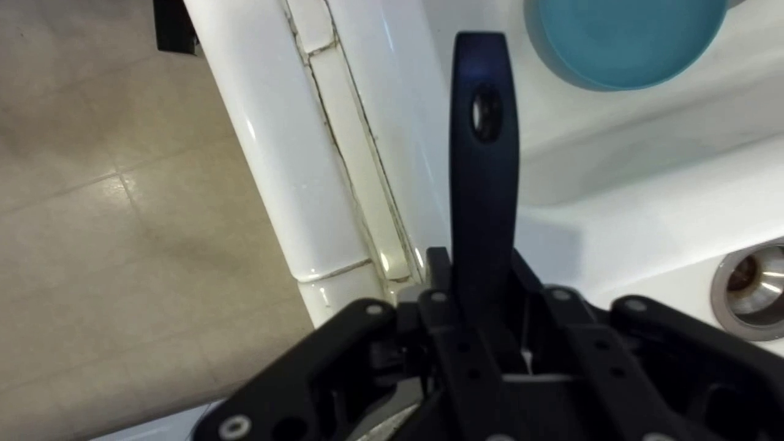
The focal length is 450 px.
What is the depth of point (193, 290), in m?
1.244
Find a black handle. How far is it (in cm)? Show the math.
Pixel: (482, 118)
Opposite edges: (484, 33), (484, 310)
Span in the image = 310 − 33 = 277 px
Actual span ≈ 8.2 cm
Distance from the camera = focal length × actual span / span in the image = 450 × 8.2 / 277 = 13.3 cm
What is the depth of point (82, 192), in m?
1.182
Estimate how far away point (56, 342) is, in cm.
127.7
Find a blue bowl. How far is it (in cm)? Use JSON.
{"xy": [627, 43], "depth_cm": 35.8}
